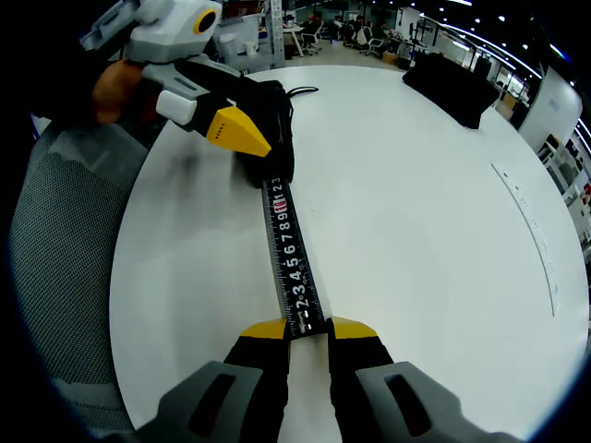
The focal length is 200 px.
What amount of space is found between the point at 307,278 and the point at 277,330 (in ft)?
0.142

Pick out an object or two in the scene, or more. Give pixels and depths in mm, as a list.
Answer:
- blade (291, 268): 129 mm

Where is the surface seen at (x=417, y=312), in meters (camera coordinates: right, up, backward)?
(0.087, -0.065, -0.120)

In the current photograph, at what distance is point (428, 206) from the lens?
0.166m

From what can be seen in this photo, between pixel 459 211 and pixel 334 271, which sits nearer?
pixel 334 271

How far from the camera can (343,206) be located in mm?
168

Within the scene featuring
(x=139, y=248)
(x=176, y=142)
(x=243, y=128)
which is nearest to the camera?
(x=243, y=128)

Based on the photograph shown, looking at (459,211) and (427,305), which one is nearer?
(427,305)

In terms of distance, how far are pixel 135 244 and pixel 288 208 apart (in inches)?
7.03

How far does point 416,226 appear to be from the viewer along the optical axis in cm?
15.6

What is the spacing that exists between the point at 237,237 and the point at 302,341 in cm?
9.6

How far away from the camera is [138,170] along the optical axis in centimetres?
23.1

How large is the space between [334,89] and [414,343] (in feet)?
1.290

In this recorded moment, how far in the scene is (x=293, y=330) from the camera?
0.355ft

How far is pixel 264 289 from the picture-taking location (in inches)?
5.34

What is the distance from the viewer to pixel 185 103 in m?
0.102

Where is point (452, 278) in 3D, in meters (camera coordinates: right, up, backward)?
(0.130, -0.045, -0.130)

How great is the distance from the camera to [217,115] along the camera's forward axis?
0.113 meters
